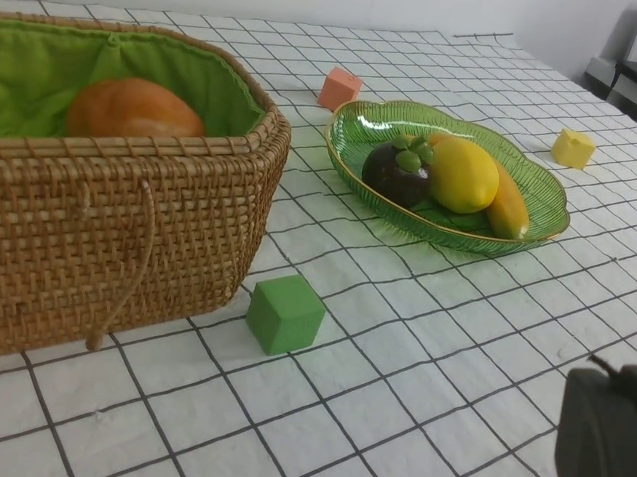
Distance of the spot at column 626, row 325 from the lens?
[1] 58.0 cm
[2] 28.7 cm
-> 1
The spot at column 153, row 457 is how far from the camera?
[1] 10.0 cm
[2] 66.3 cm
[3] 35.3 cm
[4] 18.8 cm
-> 3
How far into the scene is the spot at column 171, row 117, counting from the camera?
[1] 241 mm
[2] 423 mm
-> 2
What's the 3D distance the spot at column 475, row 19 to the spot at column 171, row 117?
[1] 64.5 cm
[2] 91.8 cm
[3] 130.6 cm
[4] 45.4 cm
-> 2
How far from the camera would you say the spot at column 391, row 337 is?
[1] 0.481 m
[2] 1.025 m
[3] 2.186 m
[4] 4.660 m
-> 1
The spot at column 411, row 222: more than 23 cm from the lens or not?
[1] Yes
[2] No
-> 1
